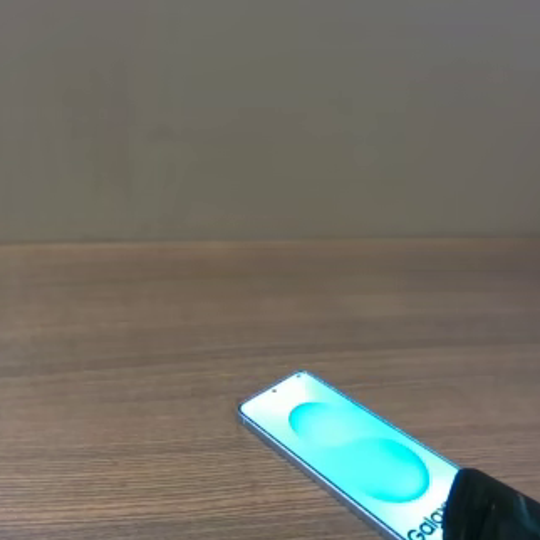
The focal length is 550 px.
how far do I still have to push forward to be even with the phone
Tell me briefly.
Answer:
Around 0.173 m to go.
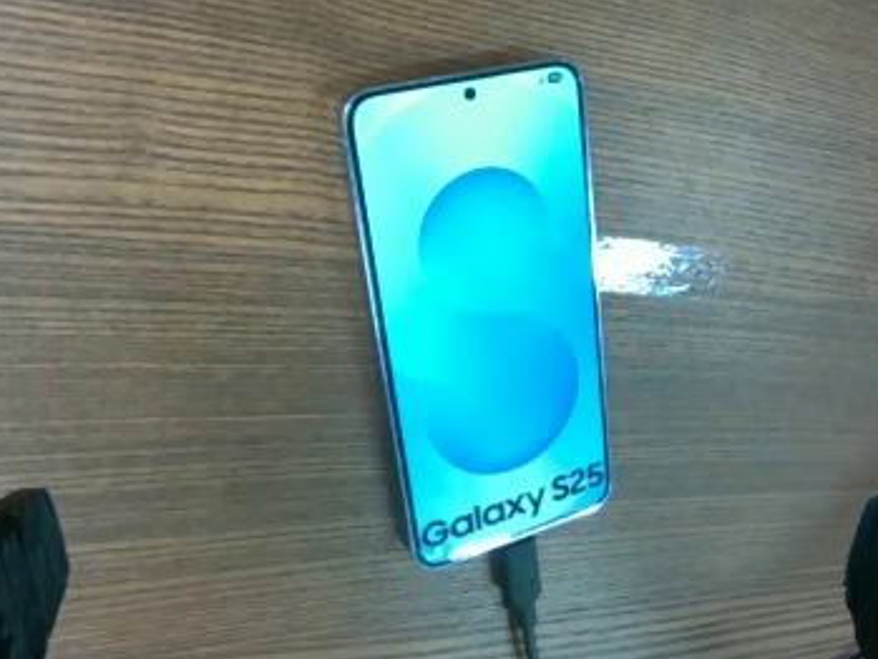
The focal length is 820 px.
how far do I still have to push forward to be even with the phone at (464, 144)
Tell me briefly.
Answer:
Around 0.140 m to go.
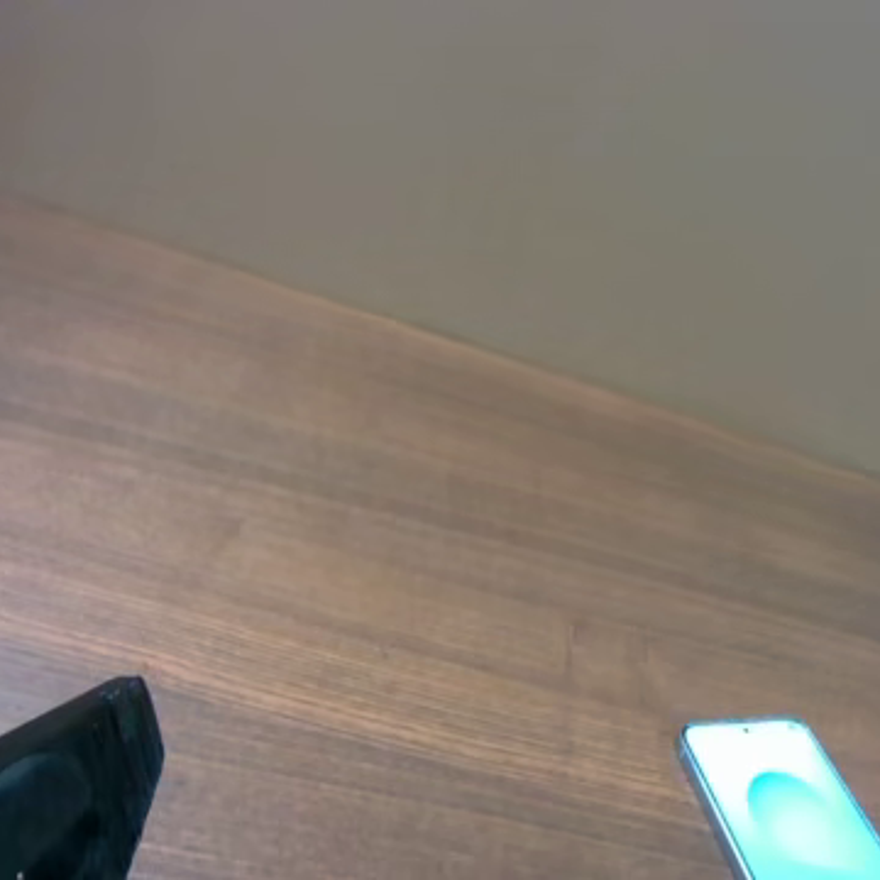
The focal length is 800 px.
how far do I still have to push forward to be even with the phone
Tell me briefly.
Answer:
Around 0.144 m to go.
